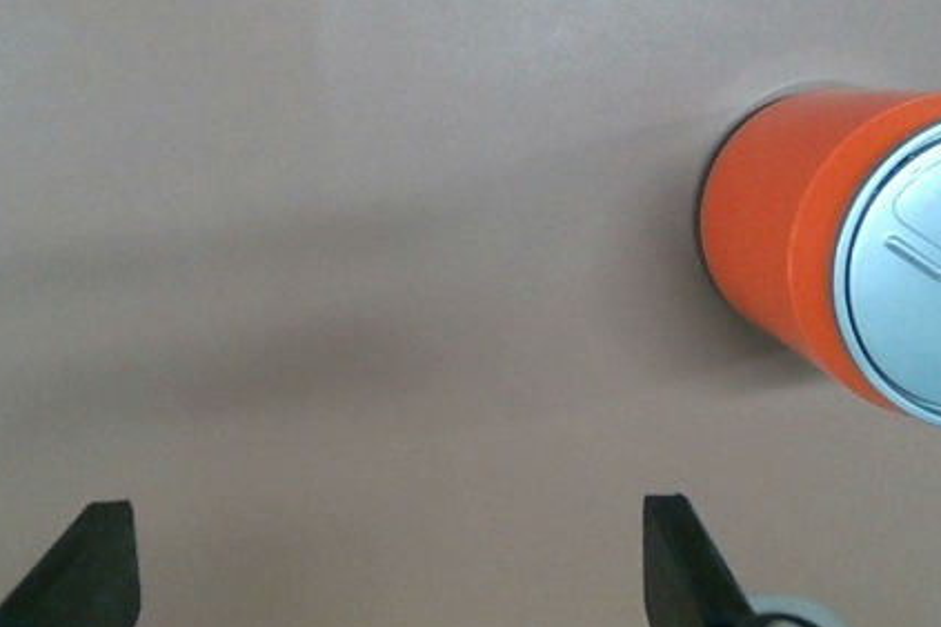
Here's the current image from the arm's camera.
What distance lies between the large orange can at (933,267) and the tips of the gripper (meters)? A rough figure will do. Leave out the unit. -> 0.36
